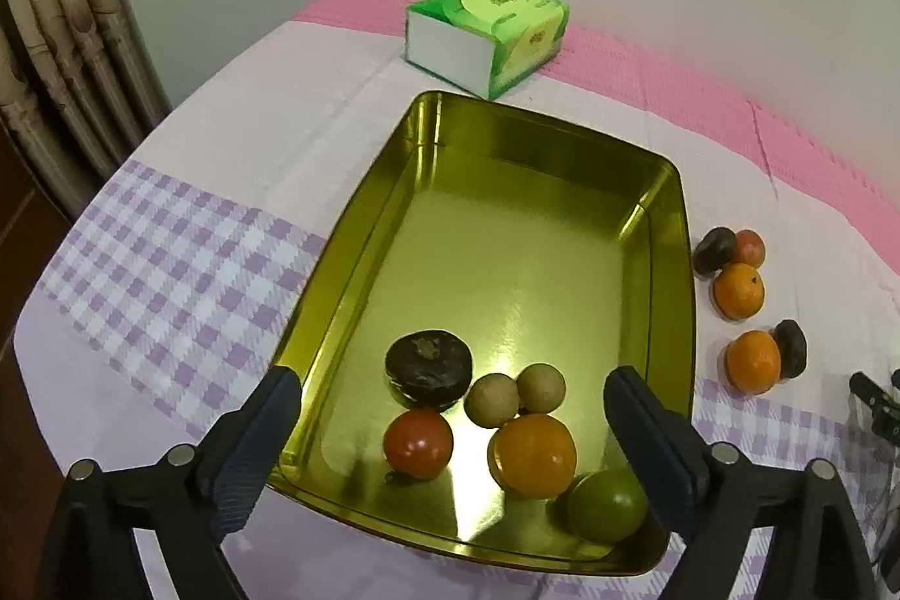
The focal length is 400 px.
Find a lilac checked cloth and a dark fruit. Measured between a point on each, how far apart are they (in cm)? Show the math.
Lilac checked cloth: at (194, 259), depth ≈ 21.5 cm
Dark fruit: at (429, 367), depth ≈ 16.9 cm
Offset in the image plane ≈ 15.9 cm
Depth offset = 21.5 − 16.9 = 4.6 cm
Straight-line distance = √(offset in the image plane² + depth offset²) = √(15.9² + 4.6²) = 16.6 cm
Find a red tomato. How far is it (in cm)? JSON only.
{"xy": [418, 442], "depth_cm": 15.2}
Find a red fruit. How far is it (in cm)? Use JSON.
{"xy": [750, 247], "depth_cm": 22.5}
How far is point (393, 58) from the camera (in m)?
0.342
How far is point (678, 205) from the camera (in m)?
0.208
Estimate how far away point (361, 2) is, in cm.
41.8
